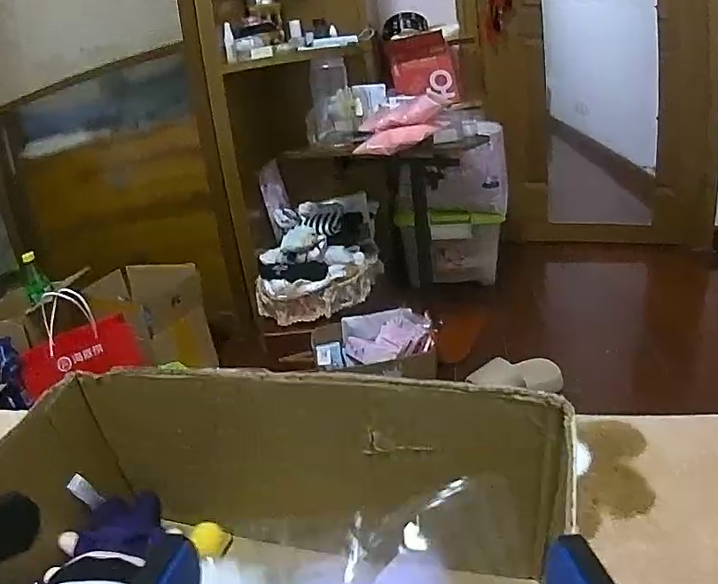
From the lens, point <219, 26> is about 1.1 m away.
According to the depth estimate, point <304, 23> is 1.3 m from the camera.
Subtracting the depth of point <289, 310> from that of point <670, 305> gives 0.2 m.
